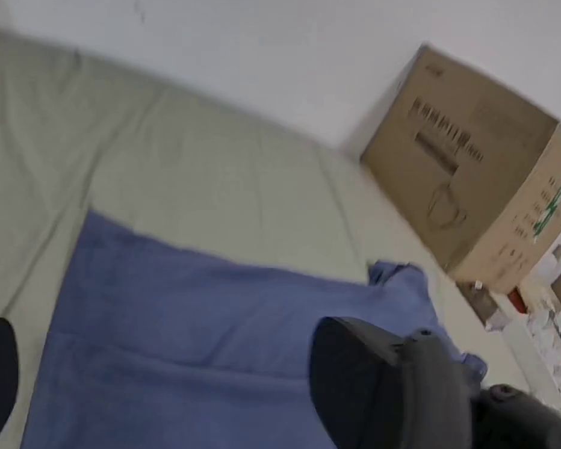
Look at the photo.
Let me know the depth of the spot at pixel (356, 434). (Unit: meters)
Somewhere near 0.083 meters.
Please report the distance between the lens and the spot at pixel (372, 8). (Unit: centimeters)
Its depth is about 96.3 centimeters.
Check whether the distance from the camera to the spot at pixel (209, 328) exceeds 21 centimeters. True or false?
true
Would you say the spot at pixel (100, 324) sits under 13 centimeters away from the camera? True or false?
false
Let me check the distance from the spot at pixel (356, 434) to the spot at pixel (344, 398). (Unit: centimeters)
My estimate is 1.2 centimeters.
